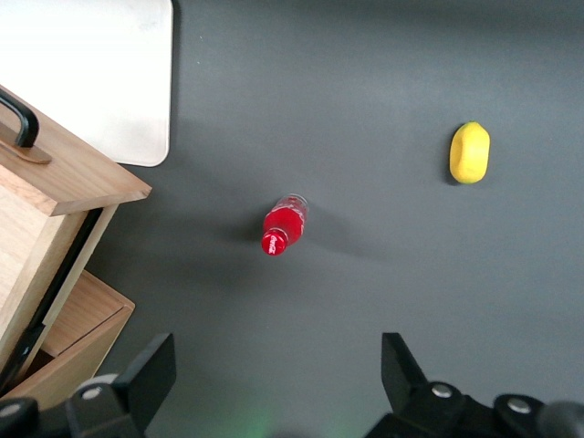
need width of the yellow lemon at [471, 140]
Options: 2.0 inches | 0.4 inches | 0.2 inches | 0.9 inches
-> 2.0 inches
